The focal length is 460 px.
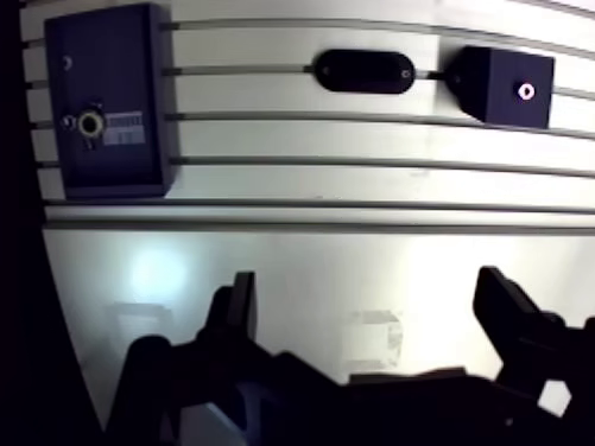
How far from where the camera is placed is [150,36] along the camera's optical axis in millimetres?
412

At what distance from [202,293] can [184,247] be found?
66mm

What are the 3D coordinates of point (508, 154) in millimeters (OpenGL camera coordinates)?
(247, 80, -488)

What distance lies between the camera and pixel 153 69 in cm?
42.7

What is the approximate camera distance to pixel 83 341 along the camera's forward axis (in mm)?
581

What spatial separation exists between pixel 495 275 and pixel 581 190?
0.461 meters

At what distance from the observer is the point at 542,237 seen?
0.521m

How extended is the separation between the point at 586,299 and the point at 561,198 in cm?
17.2

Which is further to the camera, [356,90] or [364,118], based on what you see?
[364,118]

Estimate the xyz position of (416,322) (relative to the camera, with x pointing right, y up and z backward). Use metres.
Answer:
(0.155, -0.129, -0.571)

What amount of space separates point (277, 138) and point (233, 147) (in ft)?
0.161

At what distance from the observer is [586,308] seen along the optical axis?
0.567 metres

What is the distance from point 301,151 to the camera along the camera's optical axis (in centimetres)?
49.0

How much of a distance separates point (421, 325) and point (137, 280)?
1.208 feet

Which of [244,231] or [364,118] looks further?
[244,231]

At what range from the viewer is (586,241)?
0.523 metres

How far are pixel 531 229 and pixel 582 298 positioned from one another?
0.509 ft

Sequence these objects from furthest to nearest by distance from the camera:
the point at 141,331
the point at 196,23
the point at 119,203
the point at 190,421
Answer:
the point at 190,421 → the point at 141,331 → the point at 119,203 → the point at 196,23

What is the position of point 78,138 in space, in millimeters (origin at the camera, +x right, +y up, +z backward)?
(-248, 97, -470)

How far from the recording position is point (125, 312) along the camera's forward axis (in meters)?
0.560

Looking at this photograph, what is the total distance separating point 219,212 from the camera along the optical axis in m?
0.519

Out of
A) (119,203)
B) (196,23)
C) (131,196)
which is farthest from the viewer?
(119,203)

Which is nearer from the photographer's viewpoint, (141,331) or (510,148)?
(510,148)
